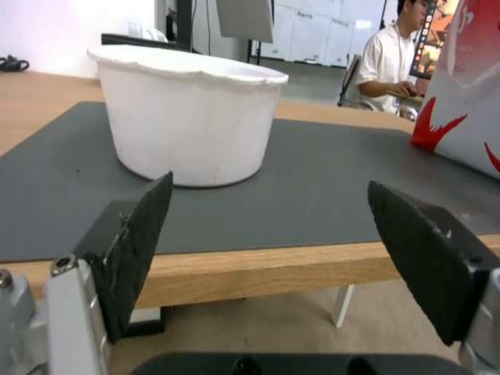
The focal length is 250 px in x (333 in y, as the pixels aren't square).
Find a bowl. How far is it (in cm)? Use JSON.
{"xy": [187, 114], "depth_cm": 25.8}
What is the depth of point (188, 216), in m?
0.261
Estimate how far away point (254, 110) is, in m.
0.290
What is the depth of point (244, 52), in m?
2.993
